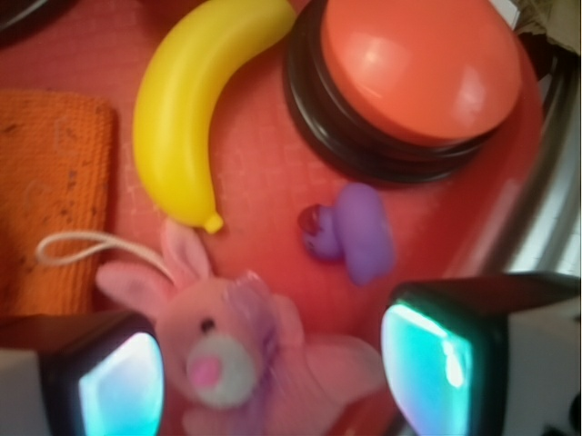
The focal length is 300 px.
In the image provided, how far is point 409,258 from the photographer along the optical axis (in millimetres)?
117

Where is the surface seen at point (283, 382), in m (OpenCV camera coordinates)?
(0.002, 0.045, 0.083)

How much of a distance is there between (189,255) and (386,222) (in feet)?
0.214

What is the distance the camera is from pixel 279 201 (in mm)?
114

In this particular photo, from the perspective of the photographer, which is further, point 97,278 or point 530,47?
point 530,47

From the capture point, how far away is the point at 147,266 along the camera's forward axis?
0.331 ft

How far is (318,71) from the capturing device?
0.092 metres

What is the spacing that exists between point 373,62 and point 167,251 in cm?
8.9

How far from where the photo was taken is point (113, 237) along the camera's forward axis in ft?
0.318

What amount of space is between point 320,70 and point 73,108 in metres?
0.086

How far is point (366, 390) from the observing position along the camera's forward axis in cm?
8.5

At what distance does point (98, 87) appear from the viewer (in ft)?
0.361

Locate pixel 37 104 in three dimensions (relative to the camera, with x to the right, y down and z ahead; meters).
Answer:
(-0.084, -0.042, 0.098)

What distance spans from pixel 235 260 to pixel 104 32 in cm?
10.5

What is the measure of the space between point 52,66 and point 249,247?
0.347 ft

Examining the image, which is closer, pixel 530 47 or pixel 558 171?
pixel 558 171

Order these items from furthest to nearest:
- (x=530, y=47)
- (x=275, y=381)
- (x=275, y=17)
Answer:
(x=530, y=47)
(x=275, y=17)
(x=275, y=381)

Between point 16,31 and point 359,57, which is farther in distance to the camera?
point 16,31

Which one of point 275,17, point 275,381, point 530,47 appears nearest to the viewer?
point 275,381

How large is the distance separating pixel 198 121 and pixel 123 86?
41 millimetres

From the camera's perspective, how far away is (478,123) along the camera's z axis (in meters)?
0.090

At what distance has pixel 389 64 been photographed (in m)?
0.088

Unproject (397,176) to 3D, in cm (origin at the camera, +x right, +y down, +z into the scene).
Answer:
(4.4, -1.7, 10.9)
